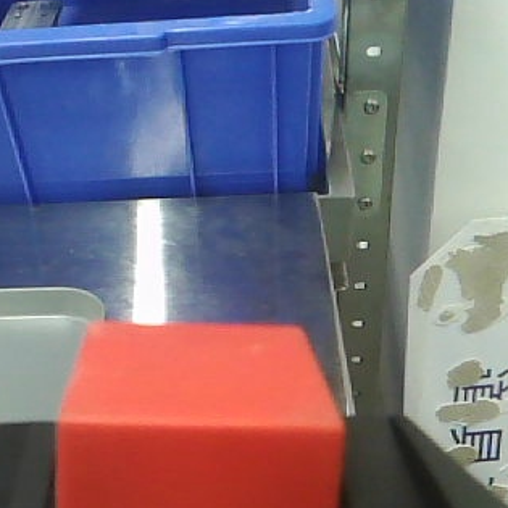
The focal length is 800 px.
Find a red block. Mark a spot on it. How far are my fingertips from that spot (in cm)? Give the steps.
Where the fingertips would meet: pixel (192, 455), depth ≈ 12.0 cm
Red block: pixel (197, 484), depth ≈ 8.7 cm
Ahead = object depth − fingertip depth = 8.7 − 12.0 = -3.3 cm
Right of the fingertips ≈ 0.1 cm
Down from the fingertips ≈ -0.5 cm
Total distance = √(ahead² + right² + down²) = √((-3.3)² + 0.1² + (-0.5)²) = 3.3 cm
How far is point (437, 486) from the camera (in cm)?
8.7
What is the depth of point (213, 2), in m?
0.959
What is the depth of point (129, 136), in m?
0.597
